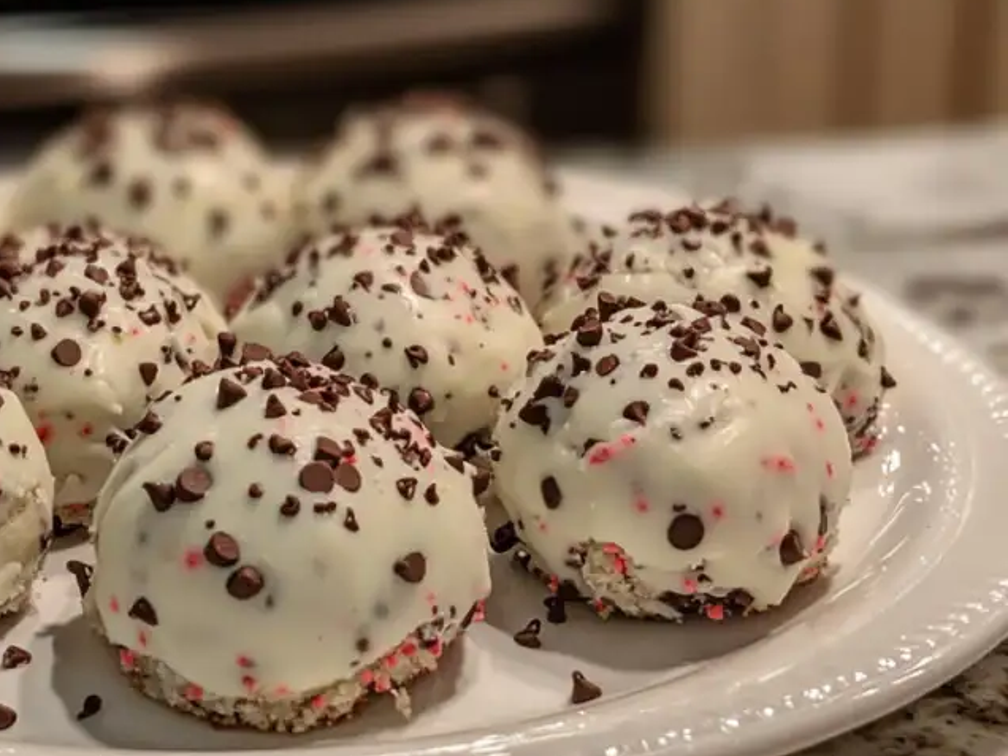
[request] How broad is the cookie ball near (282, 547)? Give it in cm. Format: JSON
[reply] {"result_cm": 4.9}
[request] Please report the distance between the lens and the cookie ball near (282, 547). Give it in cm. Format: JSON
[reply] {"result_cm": 31.0}
